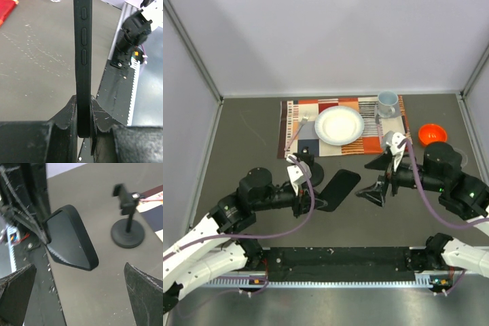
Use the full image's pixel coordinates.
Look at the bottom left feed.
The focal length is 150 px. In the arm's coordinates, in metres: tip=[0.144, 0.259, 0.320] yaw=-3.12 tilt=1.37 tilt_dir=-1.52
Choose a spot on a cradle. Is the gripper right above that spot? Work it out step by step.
Cradle: at (123, 194)
Going straight down, the gripper lands at: (81, 271)
Error right in the picture ≈ 0.084 m
Error up in the picture ≈ 0.217 m
Picture right, in the arm's axes = (cos(yaw), sin(yaw)) = (cos(-3.12), sin(-3.12)) = (-1.000, -0.022)
Picture up, in the arm's axes = (-sin(yaw), cos(yaw)) = (0.022, -1.000)
Move = error right · picture right + error up · picture up = 0.084 · (-1.000, -0.022) + 0.217 · (0.022, -1.000) = (-0.079, -0.219) m
Goal = tip + move = (0.144, 0.259) + (-0.079, -0.219) = (0.065, 0.040) m
Length of the move = √((-0.079)² + (-0.219)²) = 0.233 m
Lined up (within 0.02 m)? 0.233 ≥ 0.02, so no
